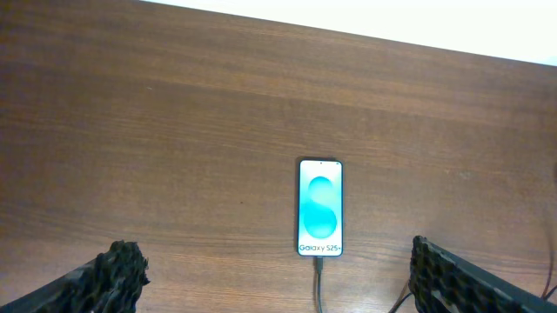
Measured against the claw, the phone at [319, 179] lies right.
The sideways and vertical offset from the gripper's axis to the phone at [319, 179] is 7 centimeters to the right and 17 centimeters down.
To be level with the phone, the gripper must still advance 34 centimeters.
